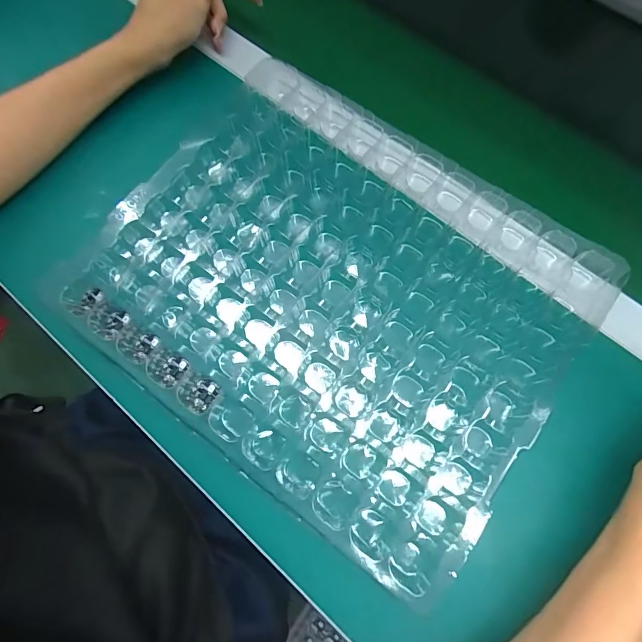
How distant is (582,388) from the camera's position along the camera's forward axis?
0.34 meters

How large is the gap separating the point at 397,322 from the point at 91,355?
248 mm

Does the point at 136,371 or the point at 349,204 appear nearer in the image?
the point at 136,371

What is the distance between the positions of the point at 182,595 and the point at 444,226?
387 millimetres

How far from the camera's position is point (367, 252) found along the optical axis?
354 millimetres

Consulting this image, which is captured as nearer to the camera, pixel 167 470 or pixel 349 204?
pixel 349 204

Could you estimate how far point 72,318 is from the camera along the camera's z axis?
1.021ft

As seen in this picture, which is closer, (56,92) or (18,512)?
(18,512)

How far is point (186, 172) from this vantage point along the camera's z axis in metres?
0.35

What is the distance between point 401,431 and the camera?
0.31 metres

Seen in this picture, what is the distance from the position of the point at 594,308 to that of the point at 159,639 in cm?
43.2

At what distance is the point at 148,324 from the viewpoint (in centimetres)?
33.1

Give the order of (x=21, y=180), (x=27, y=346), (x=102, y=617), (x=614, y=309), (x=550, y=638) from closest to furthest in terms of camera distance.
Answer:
(x=550, y=638) < (x=102, y=617) < (x=614, y=309) < (x=21, y=180) < (x=27, y=346)

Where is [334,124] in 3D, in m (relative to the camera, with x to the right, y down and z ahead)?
(0.012, -0.186, 0.382)

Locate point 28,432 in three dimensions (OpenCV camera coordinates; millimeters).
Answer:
(-281, 106, 392)

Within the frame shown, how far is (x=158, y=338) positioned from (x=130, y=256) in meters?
0.07

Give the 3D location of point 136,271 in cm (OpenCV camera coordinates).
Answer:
(-15.3, -4.2, 33.7)

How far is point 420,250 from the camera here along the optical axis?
0.35 meters

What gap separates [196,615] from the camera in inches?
13.83

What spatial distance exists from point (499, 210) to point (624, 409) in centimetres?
19.2

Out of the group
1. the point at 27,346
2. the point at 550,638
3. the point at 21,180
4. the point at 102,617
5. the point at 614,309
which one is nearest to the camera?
the point at 550,638

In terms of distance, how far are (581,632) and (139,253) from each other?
1.294 ft

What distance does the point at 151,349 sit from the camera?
1.072 ft
